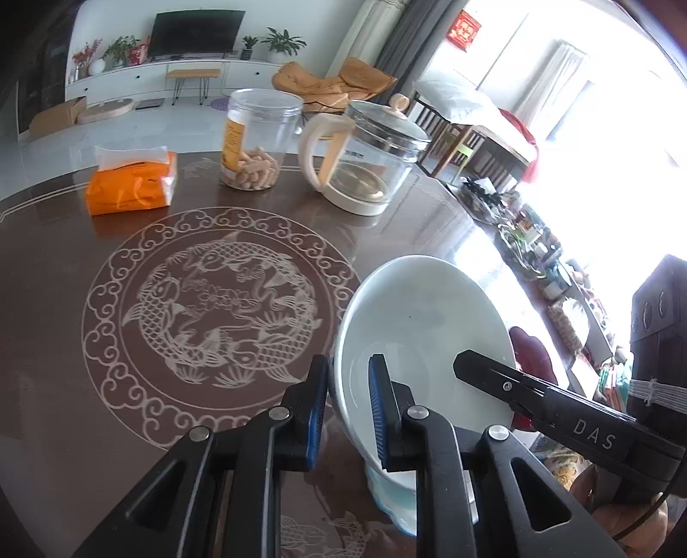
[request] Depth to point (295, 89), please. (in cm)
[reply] Its depth is about 139.9cm.
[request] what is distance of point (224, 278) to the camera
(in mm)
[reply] Estimated at 292mm.
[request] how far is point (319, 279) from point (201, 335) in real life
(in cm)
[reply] It's about 16.6cm.
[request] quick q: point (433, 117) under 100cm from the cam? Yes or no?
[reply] no
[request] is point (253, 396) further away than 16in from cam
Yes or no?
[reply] no
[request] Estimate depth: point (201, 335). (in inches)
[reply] Its depth is about 9.6in.
